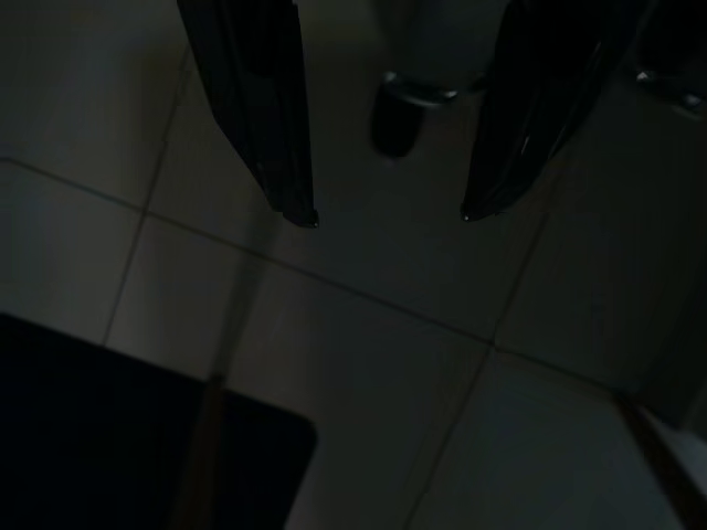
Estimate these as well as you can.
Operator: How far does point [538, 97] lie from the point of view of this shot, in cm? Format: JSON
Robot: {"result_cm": 7.3}
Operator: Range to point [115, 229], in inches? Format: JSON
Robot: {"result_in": 27.0}
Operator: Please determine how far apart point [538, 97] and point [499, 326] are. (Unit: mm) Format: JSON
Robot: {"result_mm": 705}
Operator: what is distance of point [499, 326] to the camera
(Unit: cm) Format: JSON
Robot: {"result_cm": 73.4}
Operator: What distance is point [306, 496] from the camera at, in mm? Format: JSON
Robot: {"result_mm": 797}
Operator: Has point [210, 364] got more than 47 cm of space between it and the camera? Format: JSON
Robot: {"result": true}
